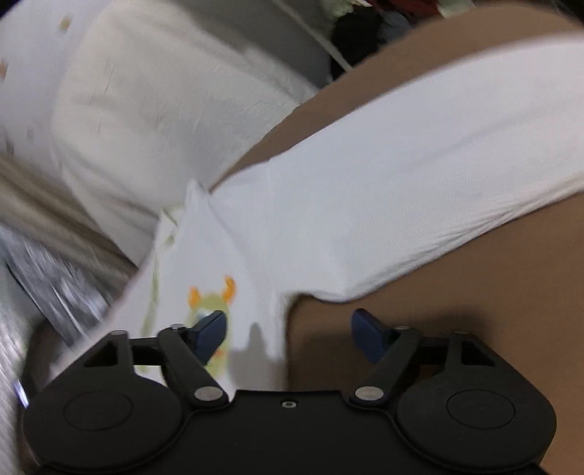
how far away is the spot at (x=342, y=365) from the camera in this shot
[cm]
14.0 centimeters
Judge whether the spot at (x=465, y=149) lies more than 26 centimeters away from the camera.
nope
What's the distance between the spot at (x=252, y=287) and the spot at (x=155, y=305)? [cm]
22.7 centimeters
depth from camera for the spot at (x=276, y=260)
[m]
0.215 meters
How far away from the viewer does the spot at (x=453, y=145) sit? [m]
0.150 meters
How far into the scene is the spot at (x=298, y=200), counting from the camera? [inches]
9.3 inches
